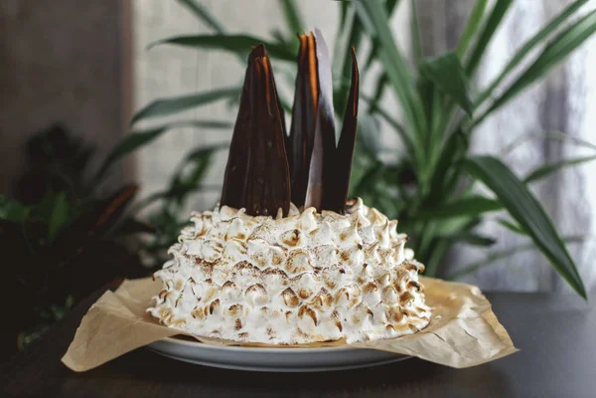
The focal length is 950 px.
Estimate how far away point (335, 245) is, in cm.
75.6
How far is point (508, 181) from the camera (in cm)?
102.4
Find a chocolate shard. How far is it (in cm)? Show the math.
Pixel: (322, 132)
Edge pixels: (318, 210), (320, 33)
Apparent span = √((320 − 318)² + (210 − 33)²) = 177 px
True span ≈ 15.4 cm
Distance from the camera = focal length × true span / apparent span = 950 × 15.4 / 177 = 82.7 cm
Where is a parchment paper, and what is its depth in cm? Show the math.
Pixel: (439, 340)
Edge pixels: (77, 328), (503, 328)
Apparent span = 503 − 77 = 426 px
True span ≈ 32.7 cm
Distance from the camera = focal length × true span / apparent span = 950 × 32.7 / 426 = 72.9 cm
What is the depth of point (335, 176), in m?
0.829
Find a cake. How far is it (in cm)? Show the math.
Pixel: (291, 231)
Edge pixels: (291, 341), (300, 37)
Apparent span = √((300 − 291)² + (341 − 37)²) = 304 px
True span ≈ 24.5 cm
Distance from the camera = focal length × true span / apparent span = 950 × 24.5 / 304 = 76.6 cm
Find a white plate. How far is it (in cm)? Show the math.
Pixel: (272, 356)
Edge pixels: (147, 346), (405, 358)
Apparent span = √((405 − 147)² + (358 − 346)²) = 258 px
True span ≈ 18.7 cm
Distance from the camera = focal length × true span / apparent span = 950 × 18.7 / 258 = 68.9 cm
